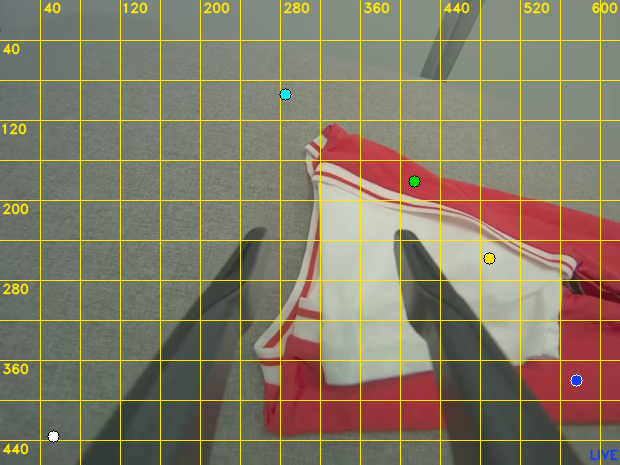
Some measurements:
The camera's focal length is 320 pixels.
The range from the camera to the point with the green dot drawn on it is 206 millimetres.
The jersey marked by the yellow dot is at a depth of 173 millimetres.
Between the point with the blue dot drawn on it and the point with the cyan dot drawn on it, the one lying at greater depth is the point with the cyan dot drawn on it.
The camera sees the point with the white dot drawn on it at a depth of 128 millimetres.
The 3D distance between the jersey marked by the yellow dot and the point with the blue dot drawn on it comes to 84 millimetres.
